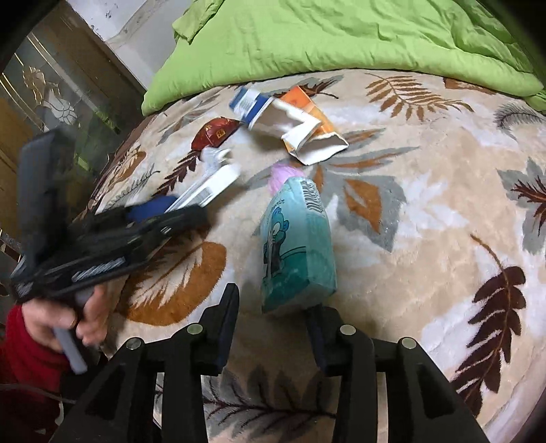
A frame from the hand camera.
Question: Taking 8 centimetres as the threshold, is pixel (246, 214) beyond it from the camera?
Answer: yes

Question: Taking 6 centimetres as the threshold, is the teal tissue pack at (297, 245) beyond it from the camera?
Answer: yes

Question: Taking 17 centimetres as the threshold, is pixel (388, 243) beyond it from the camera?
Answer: no

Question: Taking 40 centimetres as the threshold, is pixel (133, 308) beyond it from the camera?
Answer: no

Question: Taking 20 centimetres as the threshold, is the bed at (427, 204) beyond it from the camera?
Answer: no

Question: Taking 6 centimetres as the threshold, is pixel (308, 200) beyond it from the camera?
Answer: yes

